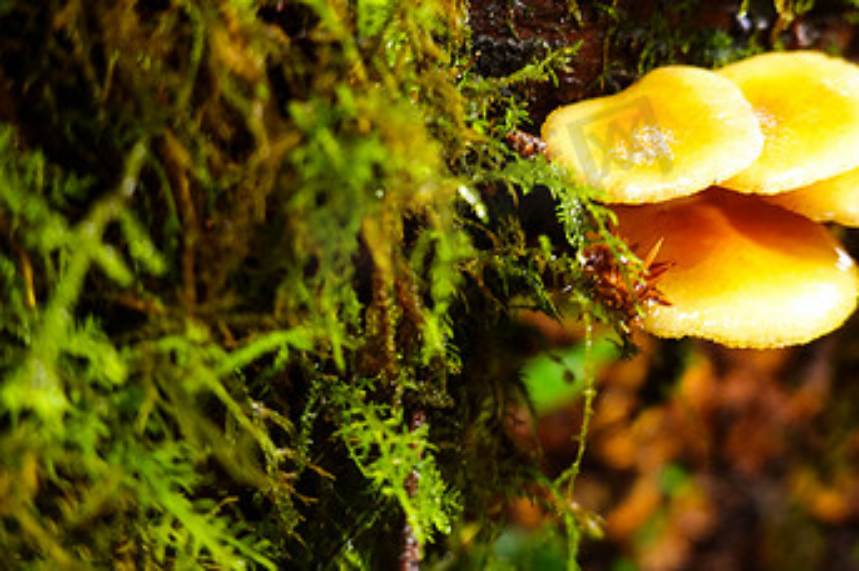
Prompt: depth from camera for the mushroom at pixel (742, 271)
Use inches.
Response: 5.7 inches

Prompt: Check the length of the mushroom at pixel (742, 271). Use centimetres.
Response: 4.0 centimetres

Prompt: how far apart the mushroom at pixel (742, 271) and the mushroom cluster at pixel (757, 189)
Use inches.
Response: 0.5 inches

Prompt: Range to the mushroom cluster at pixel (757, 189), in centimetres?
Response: 14.3 centimetres

